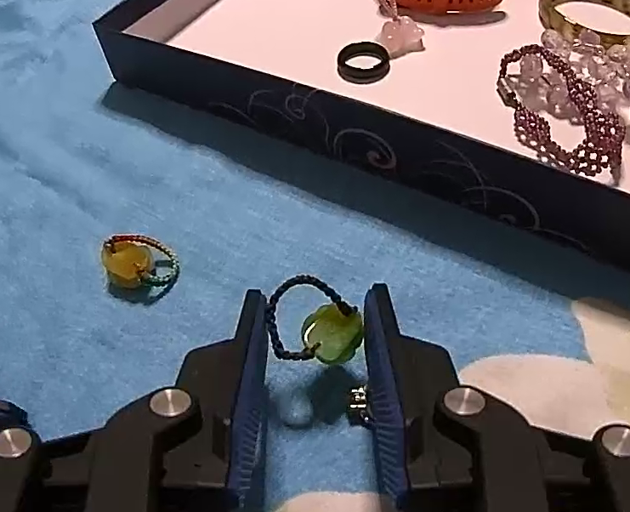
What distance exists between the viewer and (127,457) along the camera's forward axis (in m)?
0.070

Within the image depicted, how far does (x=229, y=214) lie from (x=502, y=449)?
0.124 metres

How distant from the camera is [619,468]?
0.210 feet

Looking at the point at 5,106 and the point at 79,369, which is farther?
the point at 5,106

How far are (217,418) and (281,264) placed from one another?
8.1 cm

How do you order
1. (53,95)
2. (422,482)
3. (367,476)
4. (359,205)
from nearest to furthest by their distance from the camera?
(422,482) < (367,476) < (359,205) < (53,95)

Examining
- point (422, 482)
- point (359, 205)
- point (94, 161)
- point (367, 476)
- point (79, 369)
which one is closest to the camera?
point (422, 482)

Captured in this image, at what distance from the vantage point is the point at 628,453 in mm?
67

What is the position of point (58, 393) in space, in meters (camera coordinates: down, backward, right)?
(0.044, -0.141, -0.077)

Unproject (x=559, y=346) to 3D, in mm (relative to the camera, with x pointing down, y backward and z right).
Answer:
(27, -132, 67)

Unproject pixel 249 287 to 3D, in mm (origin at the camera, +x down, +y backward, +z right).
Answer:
(10, -157, -20)

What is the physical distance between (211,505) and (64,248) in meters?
0.131

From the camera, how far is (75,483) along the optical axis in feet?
0.227

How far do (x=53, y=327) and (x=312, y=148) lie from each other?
0.109m

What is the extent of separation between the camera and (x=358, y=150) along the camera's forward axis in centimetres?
16.9

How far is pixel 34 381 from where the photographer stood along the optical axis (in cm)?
14.4

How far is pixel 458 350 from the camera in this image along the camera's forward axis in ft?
0.449

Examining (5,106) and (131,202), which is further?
(5,106)

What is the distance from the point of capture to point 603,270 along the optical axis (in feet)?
0.469

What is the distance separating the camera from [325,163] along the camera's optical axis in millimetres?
181

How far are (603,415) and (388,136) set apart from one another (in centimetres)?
10.3

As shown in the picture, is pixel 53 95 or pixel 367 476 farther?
pixel 53 95

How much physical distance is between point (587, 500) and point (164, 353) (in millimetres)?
117
